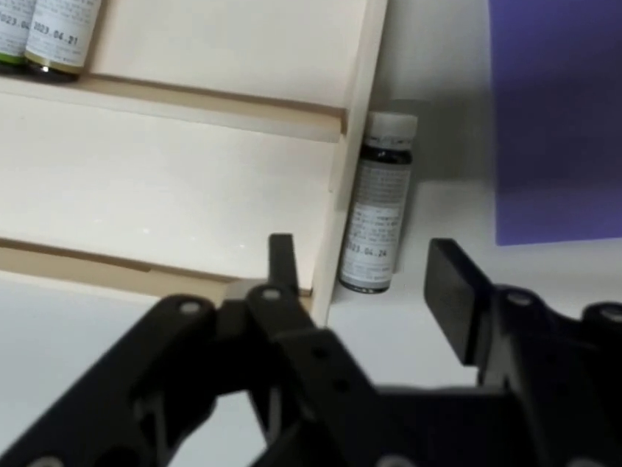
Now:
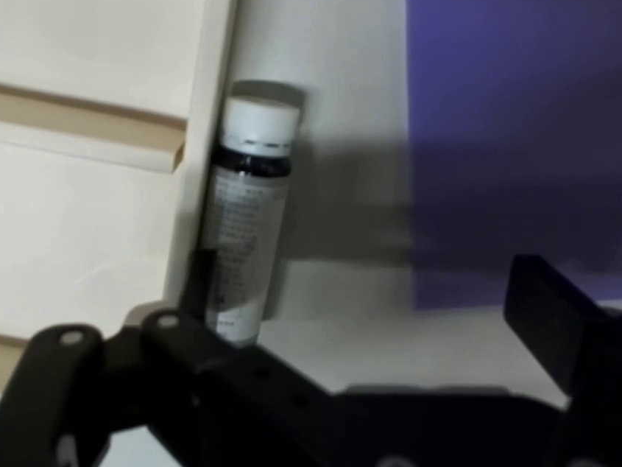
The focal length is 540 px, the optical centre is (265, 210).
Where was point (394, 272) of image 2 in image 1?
[490, 217]
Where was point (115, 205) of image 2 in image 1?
[285, 173]
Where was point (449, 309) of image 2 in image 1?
[534, 246]
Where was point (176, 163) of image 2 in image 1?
[341, 135]
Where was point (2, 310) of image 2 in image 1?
[200, 252]
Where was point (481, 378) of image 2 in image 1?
[562, 301]
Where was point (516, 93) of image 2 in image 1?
[581, 79]
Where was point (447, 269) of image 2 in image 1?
[532, 214]
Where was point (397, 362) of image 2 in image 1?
hidden
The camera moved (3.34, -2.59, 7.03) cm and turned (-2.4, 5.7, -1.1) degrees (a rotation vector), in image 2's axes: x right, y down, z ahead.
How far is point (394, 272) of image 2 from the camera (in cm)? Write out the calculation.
In image 1: (490, 217)
Lens distortion: small
Corrected for the turn = (490, 217) rotated by (2.4, -5.7, 1.1) degrees = (429, 198)
Shift in y = 198 − 272 = -74 px
Pixels from centre = 198 − 210 = -12 px
Depth = (focal length × move down − pixels from centre × move ahead) ÷ shift = (540 × (-2.59) − (-12) × 7.03) ÷ (-74) = (-1398.6 − (-84.36)) ÷ (-74) = -1314.24 ÷ (-74) = 17.8 cm
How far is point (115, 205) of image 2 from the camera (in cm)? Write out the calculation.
In image 1: (285, 173)
Lens distortion: small
Corrected for the turn = (285, 173) rotated by (2.4, -5.7, 1.1) degrees = (232, 150)
Shift in x = 232 − 115 = 117 px
Pixels from centre = 232 − 265 = -33 px
Depth = (focal length × move right − pixels from centre × move ahead) ÷ shift = (540 × 3.34 − (-33) × 7.03) ÷ 117 = (1803.6 − (-231.99)) ÷ 117 = 2035.59 ÷ 117 = 17.4 cm
